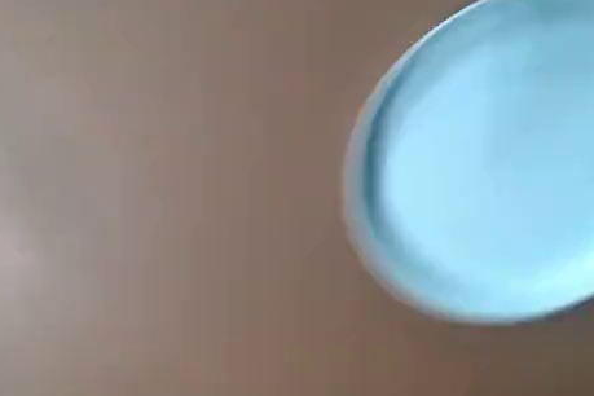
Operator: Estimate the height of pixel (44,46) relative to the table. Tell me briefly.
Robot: Its height is 0.0 centimeters.
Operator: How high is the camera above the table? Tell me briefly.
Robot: It's 29.2 centimeters up.
